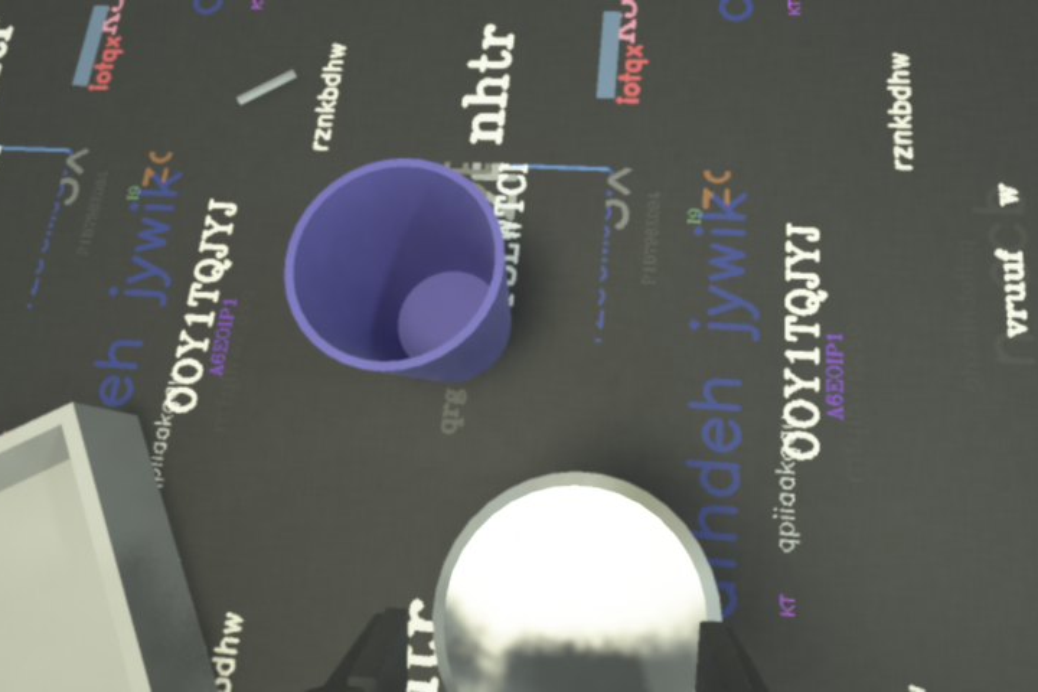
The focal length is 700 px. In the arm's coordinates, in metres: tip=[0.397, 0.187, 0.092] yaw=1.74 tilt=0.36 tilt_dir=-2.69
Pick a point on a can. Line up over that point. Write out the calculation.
Can: pixel (573, 593)
Where the gripper would land: (562, 651)
Error right in the picture: about 0.002 m
Error up in the picture: about 0.014 m
Picture right, in the arm's axes = (cos(yaw), sin(yaw)) = (cos(1.74), sin(1.74)) = (-0.168, 0.986)
Picture up, in the arm's axes = (-sin(yaw), cos(yaw)) = (-0.986, -0.168)
Move = error right * picture right + error up * picture up = 0.002 * (-0.168, 0.986) + 0.014 * (-0.986, -0.168) = (-0.014, 0.000) m
Target = tip + move = (0.397, 0.187) + (-0.014, 0.000) = (0.383, 0.187) m
Distance to move = sqrt((-0.014)^2 + 0.000^2) = 0.014 m
Lined up to begin with (within 0.02 m)? 0.014 < 0.02, so yes
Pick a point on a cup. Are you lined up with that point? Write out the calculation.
Cup: pixel (402, 273)
Where the gripper would land: (562, 651)
Error right in the picture: about -0.084 m
Error up in the picture: about 0.131 m
Picture right, in the arm's axes = (cos(yaw), sin(yaw)) = (cos(1.74), sin(1.74)) = (-0.168, 0.986)
Picture up, in the arm's axes = (-sin(yaw), cos(yaw)) = (-0.986, -0.168)
Move = error right * picture right + error up * picture up = -0.084 * (-0.168, 0.986) + 0.131 * (-0.986, -0.168) = (-0.115, -0.105) m
Target = tip + move = (0.397, 0.187) + (-0.115, -0.105) = (0.282, 0.082) m
Distance to move = sqrt((-0.115)^2 + (-0.105)^2) = 0.156 m
Lined up (within 0.02 m)? 0.156 >= 0.02, so no
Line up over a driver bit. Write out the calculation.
Driver bit: pixel (267, 87)
Where the gripper would land: (562, 651)
Error right in the picture: about -0.167 m
Error up in the picture: about 0.231 m
Picture right, in the arm's axes = (cos(yaw), sin(yaw)) = (cos(1.74), sin(1.74)) = (-0.168, 0.986)
Picture up, in the arm's axes = (-sin(yaw), cos(yaw)) = (-0.986, -0.168)
Move = error right * picture right + error up * picture up = -0.167 * (-0.168, 0.986) + 0.231 * (-0.986, -0.168) = (-0.200, -0.203) m
Target = tip + move = (0.397, 0.187) + (-0.200, -0.203) = (0.197, -0.016) m
Distance to move = sqrt((-0.200)^2 + (-0.203)^2) = 0.285 m
Lined up to begin with (within 0.02 m)? 0.285 >= 0.02, so no
